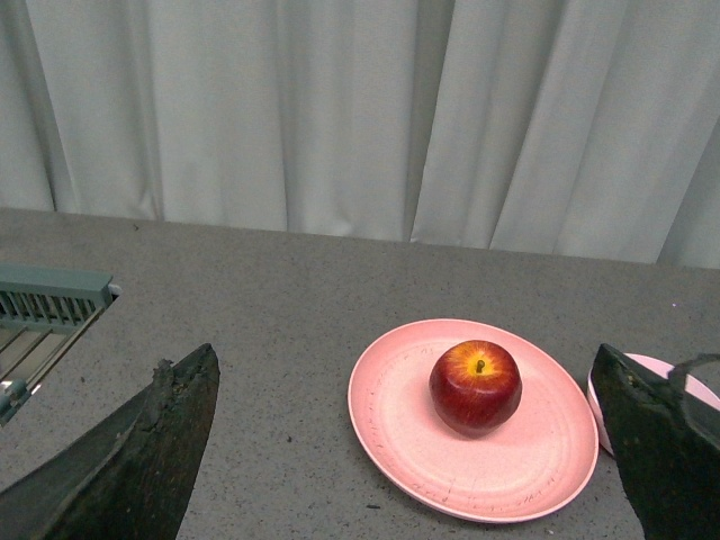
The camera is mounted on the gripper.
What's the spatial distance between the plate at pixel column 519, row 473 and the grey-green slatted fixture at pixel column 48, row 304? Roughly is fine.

24 inches

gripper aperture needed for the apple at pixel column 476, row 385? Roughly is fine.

3 inches

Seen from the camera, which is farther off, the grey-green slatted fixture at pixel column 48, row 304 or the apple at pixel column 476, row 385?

the grey-green slatted fixture

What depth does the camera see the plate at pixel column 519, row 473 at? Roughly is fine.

15 inches

